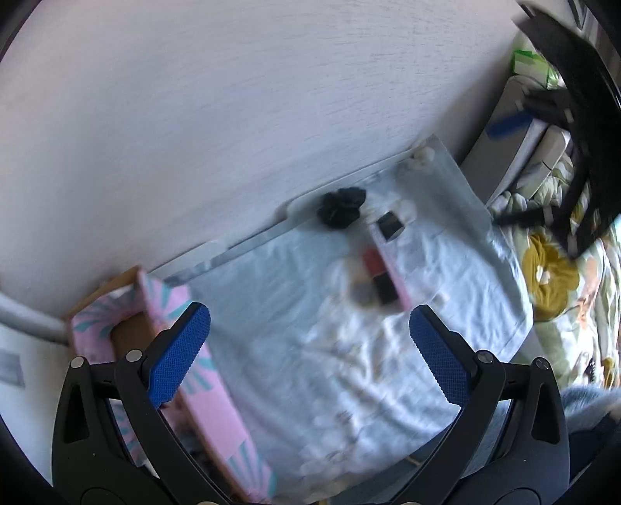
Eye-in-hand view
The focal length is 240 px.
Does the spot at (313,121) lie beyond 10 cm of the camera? yes
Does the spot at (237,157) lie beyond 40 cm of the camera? no
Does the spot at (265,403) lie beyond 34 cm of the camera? no
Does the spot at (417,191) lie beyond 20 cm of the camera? yes
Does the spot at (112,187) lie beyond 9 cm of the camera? yes
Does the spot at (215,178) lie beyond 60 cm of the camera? no
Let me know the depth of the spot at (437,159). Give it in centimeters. 36 cm
